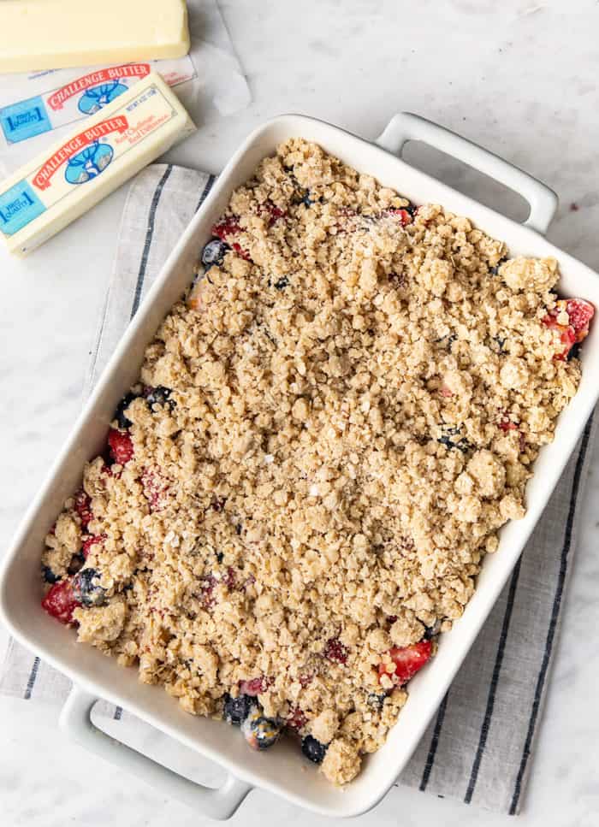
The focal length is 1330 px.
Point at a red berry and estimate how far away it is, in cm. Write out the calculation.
Location: (575, 325)
Opposite edges: (557, 360), (578, 298)
Size in pixels = √((578 − 557)² + (360 − 298)²) = 65 px
Actual size ≈ 3.8 cm
Depth = focal length × actual size / size in pixels = 1330 × 3.8 / 65 = 77.8 cm
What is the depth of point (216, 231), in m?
0.788
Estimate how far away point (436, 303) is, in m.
0.760
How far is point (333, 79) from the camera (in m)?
0.913
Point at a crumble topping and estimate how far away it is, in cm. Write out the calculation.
Location: (314, 457)
Opposite edges: (196, 713), (437, 205)
Size in pixels = √((437 − 196)² + (713 − 205)²) = 562 px
Actual size ≈ 32.2 cm
Depth = focal length × actual size / size in pixels = 1330 × 32.2 / 562 = 76.2 cm
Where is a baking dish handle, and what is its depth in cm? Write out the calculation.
Location: (145, 764)
Opposite edges: (62, 711), (234, 811)
Size in pixels = √((234 − 62)² + (811 − 711)²) = 199 px
Actual size ≈ 11.7 cm
Depth = focal length × actual size / size in pixels = 1330 × 11.7 / 199 = 78.2 cm
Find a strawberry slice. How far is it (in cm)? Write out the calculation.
Location: (406, 661)
Opposite edges: (379, 678), (431, 644)
Size in pixels = √((431 − 379)² + (678 − 644)²) = 62 px
Actual size ≈ 3.6 cm
Depth = focal length × actual size / size in pixels = 1330 × 3.6 / 62 = 77.2 cm
